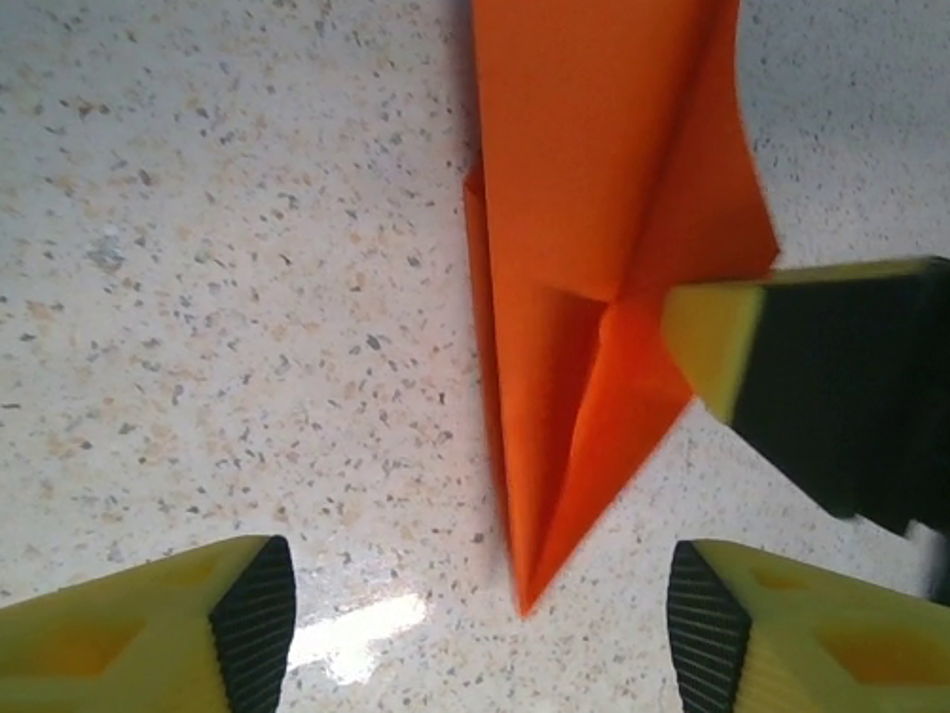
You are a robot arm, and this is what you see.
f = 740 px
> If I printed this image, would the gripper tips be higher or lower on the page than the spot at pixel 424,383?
lower
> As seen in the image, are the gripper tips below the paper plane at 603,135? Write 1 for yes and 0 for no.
1
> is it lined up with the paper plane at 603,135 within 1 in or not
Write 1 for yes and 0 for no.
0
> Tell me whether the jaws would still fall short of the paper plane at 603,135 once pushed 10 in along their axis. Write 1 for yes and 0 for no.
0
